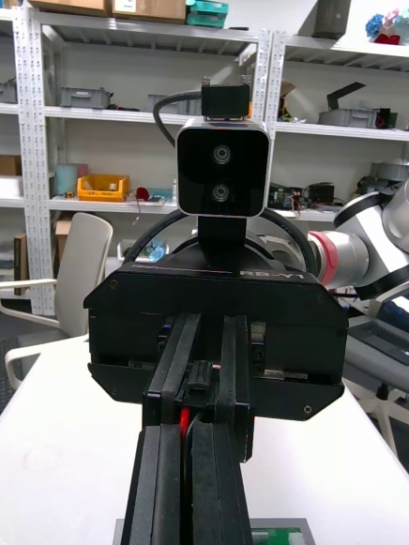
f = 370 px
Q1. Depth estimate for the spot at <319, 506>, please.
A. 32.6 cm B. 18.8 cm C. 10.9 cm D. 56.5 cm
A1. D

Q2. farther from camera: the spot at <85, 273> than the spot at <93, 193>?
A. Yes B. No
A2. B

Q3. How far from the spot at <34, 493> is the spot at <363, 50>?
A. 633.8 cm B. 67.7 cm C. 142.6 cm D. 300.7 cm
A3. D

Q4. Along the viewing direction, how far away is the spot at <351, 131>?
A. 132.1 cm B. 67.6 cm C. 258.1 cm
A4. C

